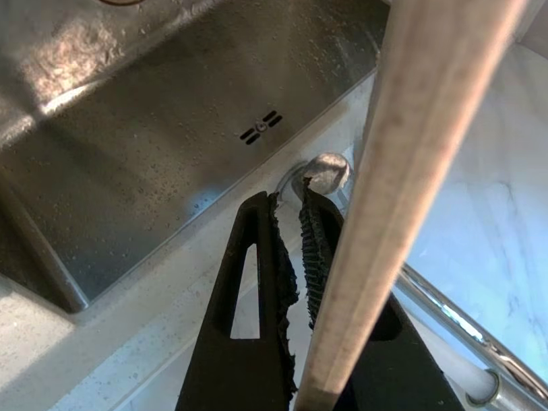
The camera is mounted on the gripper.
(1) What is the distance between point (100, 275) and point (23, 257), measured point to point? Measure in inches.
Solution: 2.6 in.
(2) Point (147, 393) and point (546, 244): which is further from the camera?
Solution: Point (546, 244).
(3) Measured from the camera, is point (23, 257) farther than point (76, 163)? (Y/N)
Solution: N.
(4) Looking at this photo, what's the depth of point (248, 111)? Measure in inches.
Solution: 18.0 in.
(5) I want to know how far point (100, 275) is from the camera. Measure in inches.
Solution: 14.7 in.
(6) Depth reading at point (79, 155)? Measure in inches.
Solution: 16.7 in.
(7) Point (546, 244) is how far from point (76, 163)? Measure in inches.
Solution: 20.3 in.
